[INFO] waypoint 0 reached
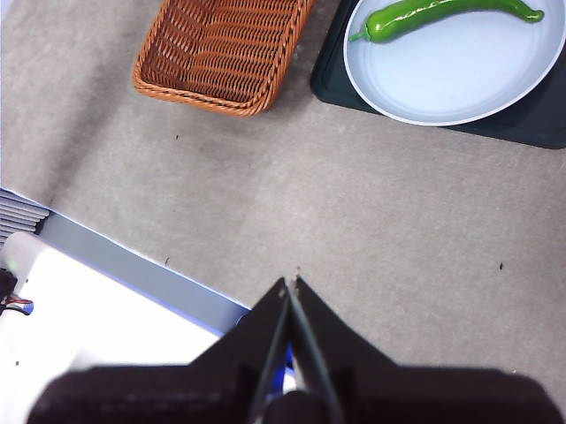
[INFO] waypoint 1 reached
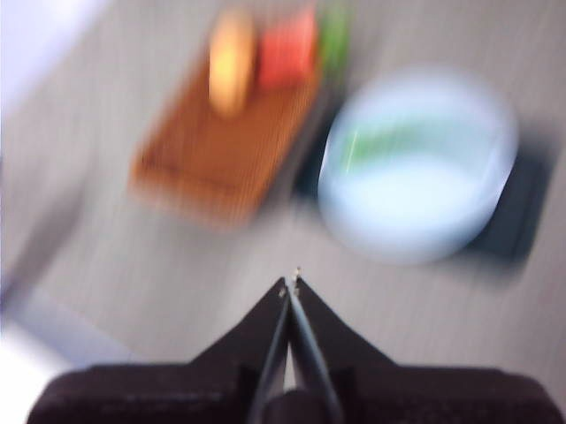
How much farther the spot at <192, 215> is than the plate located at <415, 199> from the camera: 3.2 in.
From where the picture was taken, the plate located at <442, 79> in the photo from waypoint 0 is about 15.6 in away.
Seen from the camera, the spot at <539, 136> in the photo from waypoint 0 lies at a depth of 14.0 in.
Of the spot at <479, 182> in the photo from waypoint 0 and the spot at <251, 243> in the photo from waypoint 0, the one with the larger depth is the spot at <251, 243> in the photo from waypoint 0.
